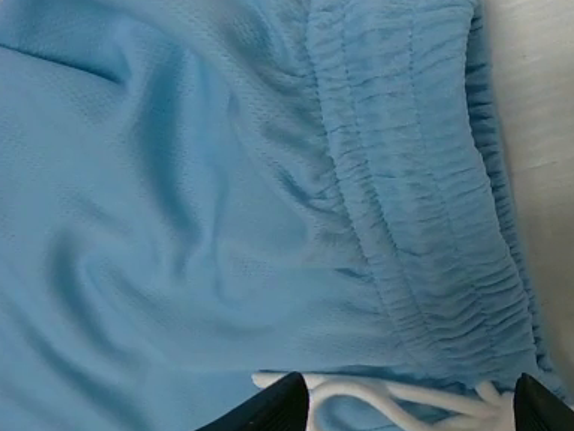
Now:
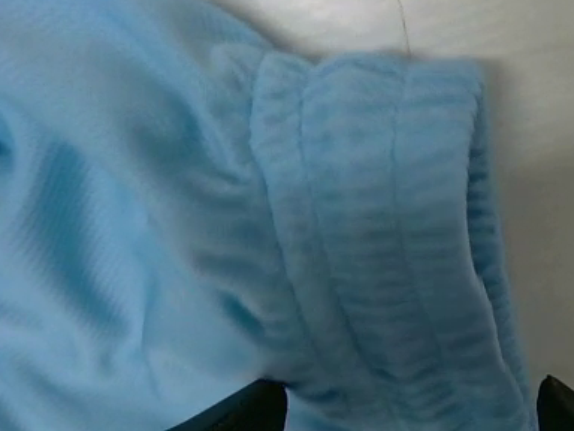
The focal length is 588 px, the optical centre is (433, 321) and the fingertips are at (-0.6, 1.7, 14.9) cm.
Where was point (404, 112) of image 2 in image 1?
[419, 16]
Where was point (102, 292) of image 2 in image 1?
[182, 201]
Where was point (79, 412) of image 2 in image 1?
[157, 314]
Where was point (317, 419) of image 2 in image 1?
[350, 295]
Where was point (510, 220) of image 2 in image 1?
[507, 124]
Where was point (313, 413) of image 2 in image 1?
[347, 289]
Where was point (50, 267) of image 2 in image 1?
[144, 175]
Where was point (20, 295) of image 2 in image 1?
[117, 205]
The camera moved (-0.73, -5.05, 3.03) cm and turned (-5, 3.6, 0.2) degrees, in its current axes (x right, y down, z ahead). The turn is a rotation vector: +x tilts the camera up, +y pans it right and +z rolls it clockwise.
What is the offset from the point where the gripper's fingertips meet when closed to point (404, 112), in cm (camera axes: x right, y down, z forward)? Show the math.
In image 1: (419, 16)
Lens distortion: small
With the camera's turn undone = (419, 16) rotated by (5, -3.6, -0.2) degrees = (379, -54)
Parallax in y = -54 − 112 = -166 px
Pixels from centre = -54 − 321 = -375 px
Depth = (focal length × move down − pixels from centre × move ahead) / parallax = (588 × (-5.05) − (-375) × 3.03) / (-166) = (-2969.4 − (-1136.25)) / (-166) = -1833.15 / (-166) = 11.0 cm
Right of the camera = (x − centre x) × depth / focal length = (404 − 433) × 11.0 / 588 = -0.5 cm
Down from the camera = (y − centre y) × depth / focal length = (112 − 321) × 11.0 / 588 = -3.9 cm
Offset = (right, down, depth) − fingertips = (-0.5, -3.9, 11.0) − (-0.6, 1.7, 14.9) = (0.1, -5.6, -3.9) cm
Between the fingers? no
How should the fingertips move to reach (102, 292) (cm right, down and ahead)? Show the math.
In image 1: (182, 201)
Lens distortion: small
With the camera's turn undone = (182, 201) rotated by (5, -3.6, -0.2) degrees = (130, 143)
Parallax in y = 143 − 292 = -149 px
Pixels from centre = 143 − 321 = -178 px
Depth = (focal length × move down − pixels from centre × move ahead) / parallax = (588 × (-5.05) − (-178) × 3.03) / (-149) = (-2969.4 − (-539.34)) / (-149) = -2430.06 / (-149) = 16.3 cm
Right of the camera = (x − centre x) × depth / focal length = (102 − 433) × 16.3 / 588 = -9.2 cm
Down from the camera = (y − centre y) × depth / focal length = (292 − 321) × 16.3 / 588 = -0.8 cm
Offset = (right, down, depth) − fingertips = (-9.2, -0.8, 16.3) − (-0.6, 1.7, 14.9) = (-8.6, -2.5, 1.4) cm
Between the fingers? no
